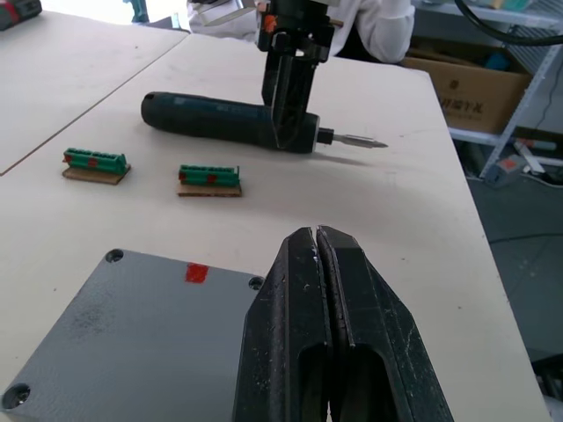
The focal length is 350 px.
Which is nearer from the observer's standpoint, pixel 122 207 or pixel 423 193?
pixel 122 207

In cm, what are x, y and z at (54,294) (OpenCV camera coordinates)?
(-12.8, 4.8, 19.6)

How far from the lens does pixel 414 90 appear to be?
19.13 inches

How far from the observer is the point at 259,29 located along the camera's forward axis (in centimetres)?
27.6

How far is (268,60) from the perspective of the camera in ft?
0.94

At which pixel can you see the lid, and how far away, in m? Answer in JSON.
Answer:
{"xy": [132, 333], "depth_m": 0.126}

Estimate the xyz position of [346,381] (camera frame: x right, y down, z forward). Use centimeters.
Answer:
(1.2, 3.0, 6.0)

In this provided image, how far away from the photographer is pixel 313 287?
0.218ft

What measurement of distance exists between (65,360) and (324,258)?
0.10 metres

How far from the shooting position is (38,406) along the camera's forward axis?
10.6 centimetres

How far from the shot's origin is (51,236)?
8.98 inches

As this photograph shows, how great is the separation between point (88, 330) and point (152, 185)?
0.549 ft

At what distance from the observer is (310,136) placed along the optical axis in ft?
1.03

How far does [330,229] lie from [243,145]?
10.30 inches

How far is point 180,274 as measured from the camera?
0.15m

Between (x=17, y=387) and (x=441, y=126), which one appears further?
(x=441, y=126)

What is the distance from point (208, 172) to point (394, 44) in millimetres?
834
